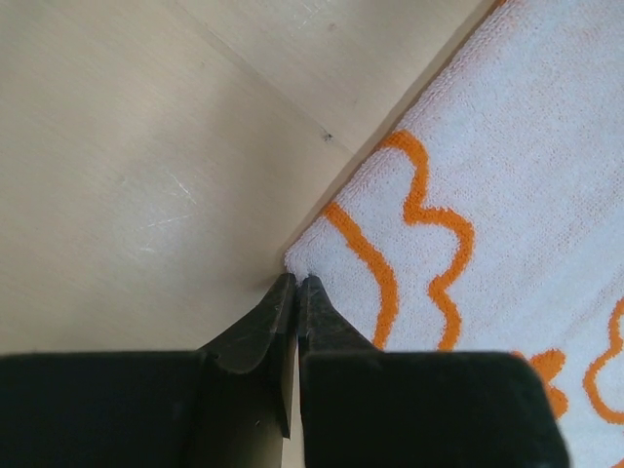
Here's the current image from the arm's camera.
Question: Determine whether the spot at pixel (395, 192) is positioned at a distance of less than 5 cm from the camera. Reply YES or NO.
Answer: NO

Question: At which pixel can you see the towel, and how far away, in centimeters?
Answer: (507, 195), 14 cm

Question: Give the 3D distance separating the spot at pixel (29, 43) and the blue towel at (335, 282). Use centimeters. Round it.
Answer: This photo doesn't show any blue towel.

